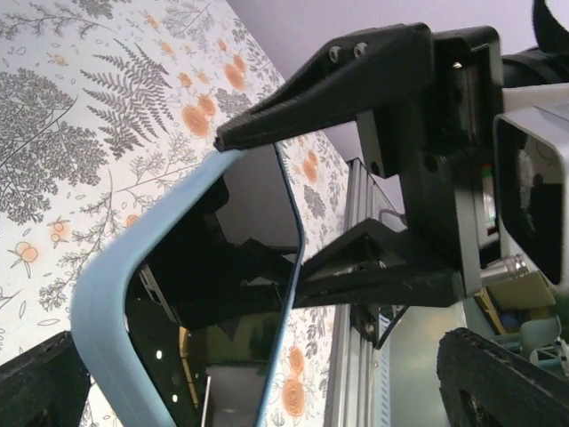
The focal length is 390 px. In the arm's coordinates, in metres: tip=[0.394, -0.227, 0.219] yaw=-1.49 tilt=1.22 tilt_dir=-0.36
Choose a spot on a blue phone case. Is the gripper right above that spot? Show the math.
Blue phone case: pixel (98, 326)
Where the gripper would land: (218, 361)
Error right in the image ≈ -0.041 m
Error up in the image ≈ -0.002 m
Image right, in the arm's axes = (cos(yaw), sin(yaw)) = (cos(-1.49), sin(-1.49)) = (0.081, -0.997)
Image up, in the arm's axes = (-sin(yaw), cos(yaw)) = (0.997, 0.081)
Move = error right * image right + error up * image up = -0.041 * (0.081, -0.997) + (-0.002) * (0.997, 0.081) = (-0.005, 0.041) m
New position = tip + move = (0.394, -0.227) + (-0.005, 0.041) = (0.389, -0.186) m
Length of the move = sqrt((-0.005)^2 + 0.041^2) = 0.041 m
Lined up (within 0.02 m)? 0.041 >= 0.02, so no
